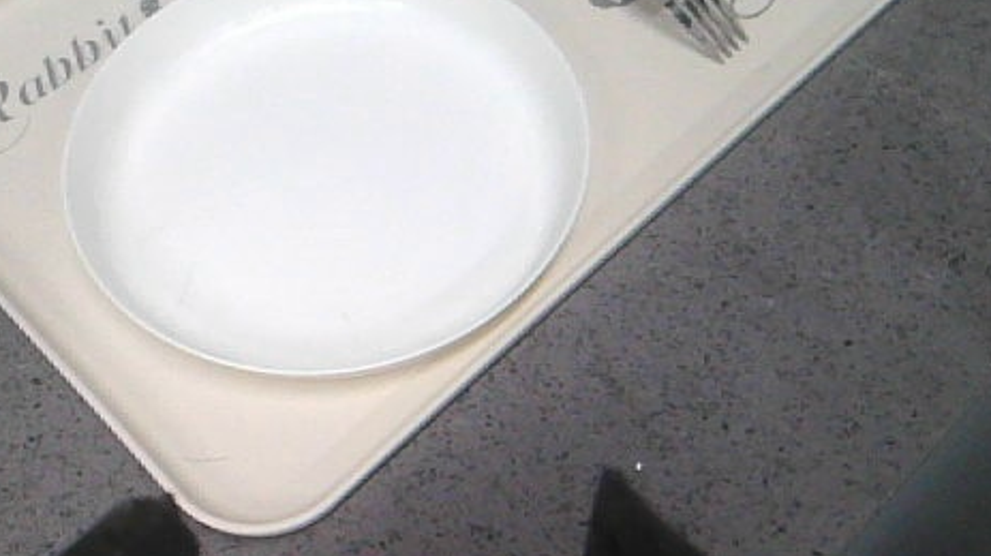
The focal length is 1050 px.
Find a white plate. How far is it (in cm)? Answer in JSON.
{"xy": [326, 161], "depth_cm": 38.4}
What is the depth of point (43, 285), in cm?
37.0
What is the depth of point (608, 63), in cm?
40.2
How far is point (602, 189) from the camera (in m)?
0.374
